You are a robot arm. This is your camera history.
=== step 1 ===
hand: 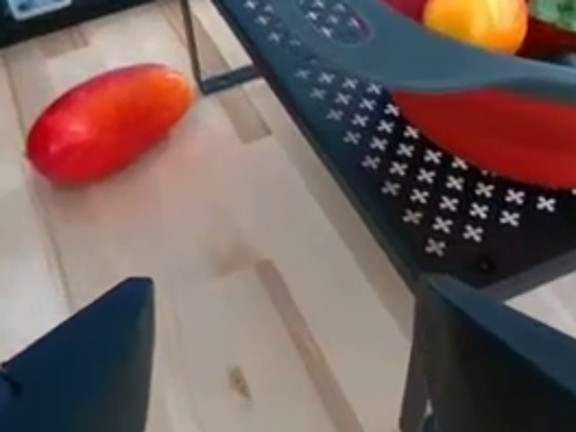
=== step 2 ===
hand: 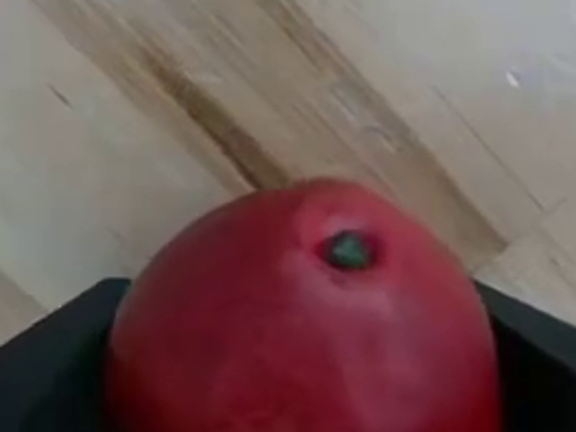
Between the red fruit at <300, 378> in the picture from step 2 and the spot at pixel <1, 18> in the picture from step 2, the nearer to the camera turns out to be the red fruit at <300, 378> in the picture from step 2.
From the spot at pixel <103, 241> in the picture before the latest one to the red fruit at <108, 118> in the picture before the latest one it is 7.9 cm.
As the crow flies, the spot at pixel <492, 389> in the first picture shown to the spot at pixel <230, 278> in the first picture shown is 34.2 cm.
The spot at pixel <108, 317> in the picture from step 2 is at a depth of 8.9 cm.
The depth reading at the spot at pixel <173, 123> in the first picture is 49.0 cm.
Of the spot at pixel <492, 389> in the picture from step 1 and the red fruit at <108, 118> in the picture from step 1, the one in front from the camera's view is the spot at pixel <492, 389> in the picture from step 1.
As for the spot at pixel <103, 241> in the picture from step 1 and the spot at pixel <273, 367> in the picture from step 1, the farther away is the spot at pixel <103, 241> in the picture from step 1.
